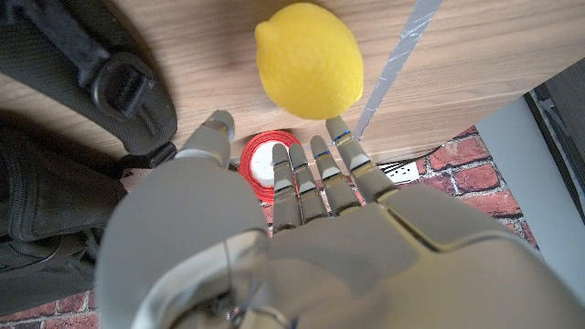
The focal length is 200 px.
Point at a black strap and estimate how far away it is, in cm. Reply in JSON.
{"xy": [98, 79], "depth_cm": 10.3}
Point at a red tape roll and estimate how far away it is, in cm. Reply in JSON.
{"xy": [281, 136], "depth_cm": 26.6}
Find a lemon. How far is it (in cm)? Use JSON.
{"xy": [309, 36], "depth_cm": 10.6}
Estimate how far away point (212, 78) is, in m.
0.171
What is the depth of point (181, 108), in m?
0.202
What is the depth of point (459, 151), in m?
0.543
